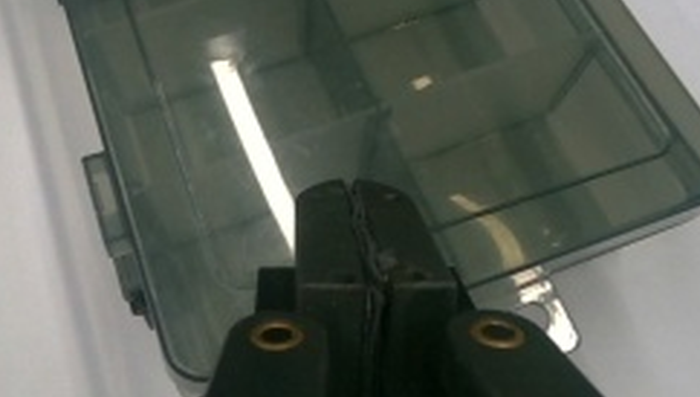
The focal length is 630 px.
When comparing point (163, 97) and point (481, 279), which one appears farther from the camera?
point (163, 97)

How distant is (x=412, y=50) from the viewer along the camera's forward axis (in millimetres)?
210

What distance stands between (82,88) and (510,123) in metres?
0.138

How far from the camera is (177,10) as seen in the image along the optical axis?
0.163m

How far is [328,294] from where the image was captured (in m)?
0.079

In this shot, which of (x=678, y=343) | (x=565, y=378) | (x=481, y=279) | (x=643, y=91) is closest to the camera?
(x=565, y=378)

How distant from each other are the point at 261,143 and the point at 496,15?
0.090 meters

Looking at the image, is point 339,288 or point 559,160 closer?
point 339,288

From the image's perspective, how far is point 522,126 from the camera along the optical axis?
0.663 ft

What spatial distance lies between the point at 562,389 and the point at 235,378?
0.033 m

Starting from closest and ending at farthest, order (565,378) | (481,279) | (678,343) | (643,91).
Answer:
(565,378) < (481,279) < (643,91) < (678,343)

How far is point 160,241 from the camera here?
5.42 inches

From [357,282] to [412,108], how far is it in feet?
0.296

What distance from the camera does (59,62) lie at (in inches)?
7.96

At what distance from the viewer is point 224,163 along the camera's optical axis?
0.189 metres

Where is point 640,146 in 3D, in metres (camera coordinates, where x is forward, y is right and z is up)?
(0.162, 0.072, 0.013)

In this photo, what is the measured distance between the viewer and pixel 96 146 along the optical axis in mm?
191

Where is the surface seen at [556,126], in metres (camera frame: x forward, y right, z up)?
(0.201, 0.064, 0.022)

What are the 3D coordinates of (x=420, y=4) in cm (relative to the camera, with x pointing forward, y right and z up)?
(20.7, 2.3, 6.3)

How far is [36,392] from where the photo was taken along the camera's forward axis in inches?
6.41

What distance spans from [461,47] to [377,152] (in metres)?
0.069

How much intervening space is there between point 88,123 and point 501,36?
0.139 m

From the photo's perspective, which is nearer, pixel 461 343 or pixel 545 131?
pixel 461 343
